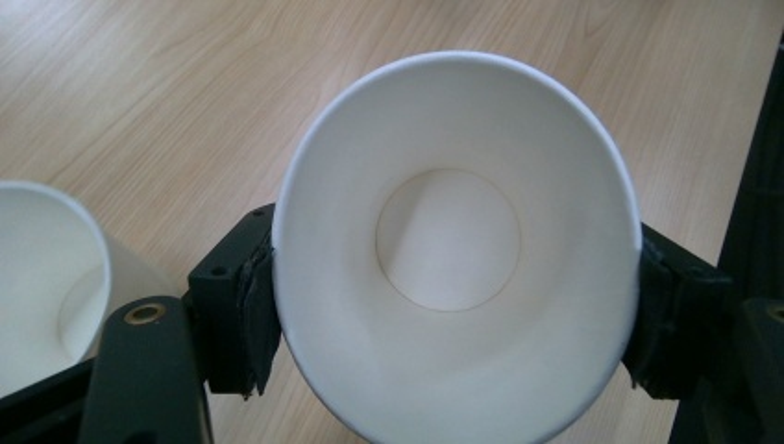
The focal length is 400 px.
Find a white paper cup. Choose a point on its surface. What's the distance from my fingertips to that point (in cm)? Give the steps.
Where the fingertips would meet: pixel (426, 248), depth ≈ 11.4 cm
White paper cup: pixel (455, 228), depth ≈ 12.7 cm
Forward = object depth − fingertip depth = 12.7 − 11.4 = 1.3 cm
Right of the fingertips ≈ 1.1 cm
Down from the fingertips ≈ -0.5 cm
Total distance = √(forward² + right² + down²) = √(1.3² + 1.1² + (-0.5)²) = 1.8 cm
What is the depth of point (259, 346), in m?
0.08
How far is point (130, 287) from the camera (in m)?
0.14
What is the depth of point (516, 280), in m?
0.12
